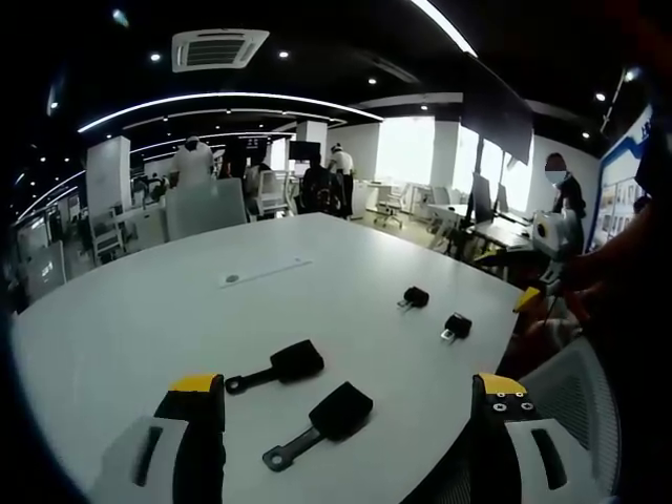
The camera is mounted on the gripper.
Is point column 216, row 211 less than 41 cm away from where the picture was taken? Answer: no
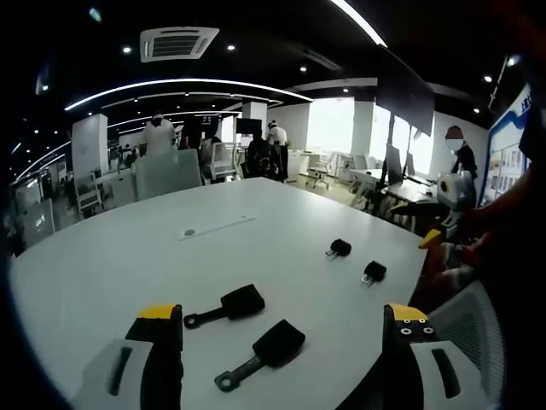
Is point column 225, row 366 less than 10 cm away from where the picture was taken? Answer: no
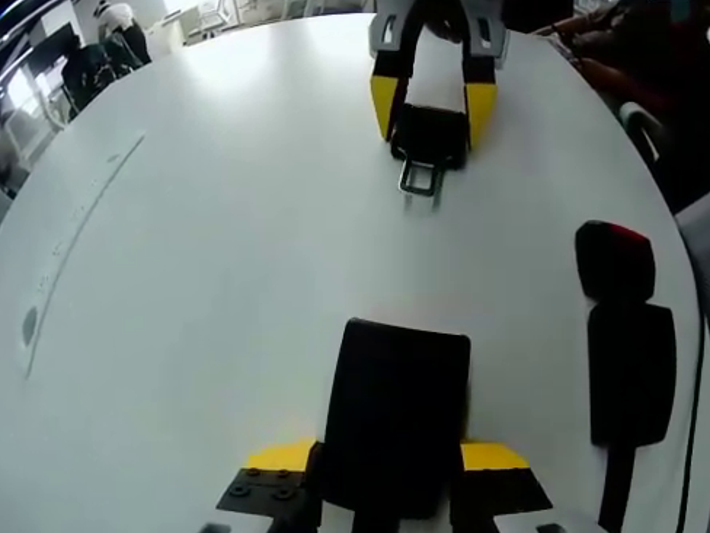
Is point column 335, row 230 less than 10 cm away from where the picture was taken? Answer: no
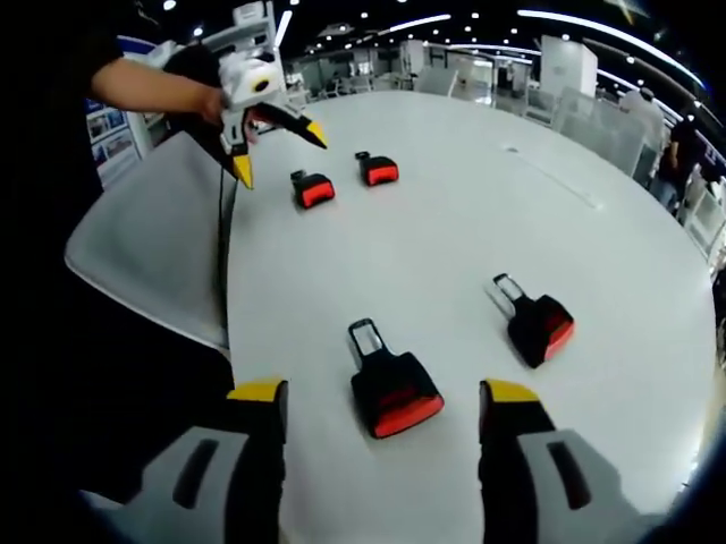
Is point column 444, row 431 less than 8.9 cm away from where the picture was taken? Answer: no
